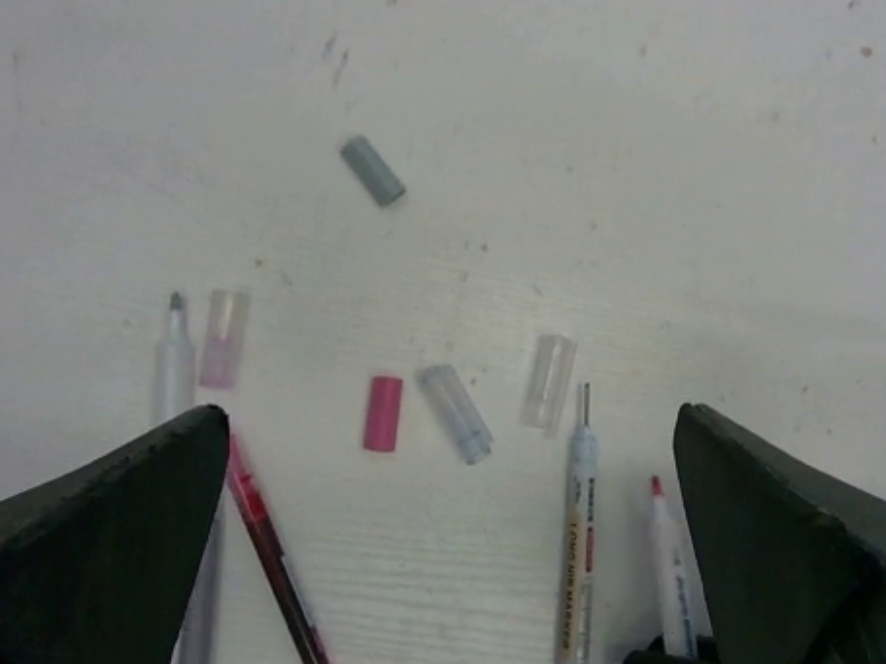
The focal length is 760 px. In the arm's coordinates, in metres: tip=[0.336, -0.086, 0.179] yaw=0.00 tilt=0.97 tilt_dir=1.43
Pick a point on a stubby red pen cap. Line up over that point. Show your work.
Stubby red pen cap: pixel (384, 388)
Where the gripper would land: (391, 398)
Gap right in the picture: about -0.002 m
Gap up in the picture: about 0.004 m
Picture right, in the arm's axes = (cos(yaw), sin(yaw)) = (cos(0.00), sin(0.00)) = (1.000, 0.000)
Picture up, in the arm's axes = (-sin(yaw), cos(yaw)) = (0.000, 1.000)
Move = gap right * picture right + gap up * picture up = -0.002 * (1.000, 0.000) + 0.004 * (0.000, 1.000) = (-0.002, 0.004) m
Target = tip + move = (0.336, -0.086) + (-0.002, 0.004) = (0.334, -0.082) m
Distance to move = sqrt((-0.002)^2 + 0.004^2) = 0.004 m
Lined up already (within 0.02 m)? 0.004 < 0.02, so yes
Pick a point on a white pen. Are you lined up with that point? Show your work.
White pen: pixel (583, 456)
Where the gripper would land: (391, 398)
Gap right in the picture: about 0.082 m
Gap up in the picture: about -0.025 m
Picture right, in the arm's axes = (cos(yaw), sin(yaw)) = (cos(0.00), sin(0.00)) = (1.000, 0.000)
Picture up, in the arm's axes = (-sin(yaw), cos(yaw)) = (0.000, 1.000)
Move = gap right * picture right + gap up * picture up = 0.082 * (1.000, 0.000) + (-0.025) * (0.000, 1.000) = (0.082, -0.025) m
Target = tip + move = (0.336, -0.086) + (0.082, -0.025) = (0.418, -0.111) m
Distance to move = sqrt(0.082^2 + (-0.025)^2) = 0.086 m
Lined up (within 0.02 m)? 0.086 >= 0.02, so no
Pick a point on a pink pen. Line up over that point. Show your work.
Pink pen: pixel (242, 481)
Where the gripper would land: (391, 398)
Gap right in the picture: about -0.057 m
Gap up in the picture: about -0.032 m
Picture right, in the arm's axes = (cos(yaw), sin(yaw)) = (cos(0.00), sin(0.00)) = (1.000, 0.000)
Picture up, in the arm's axes = (-sin(yaw), cos(yaw)) = (0.000, 1.000)
Move = gap right * picture right + gap up * picture up = -0.057 * (1.000, 0.000) + (-0.032) * (0.000, 1.000) = (-0.057, -0.032) m
Target = tip + move = (0.336, -0.086) + (-0.057, -0.032) = (0.279, -0.118) m
Distance to move = sqrt((-0.057)^2 + (-0.032)^2) = 0.065 m
Lined up already (within 0.02 m)? 0.065 >= 0.02, so no
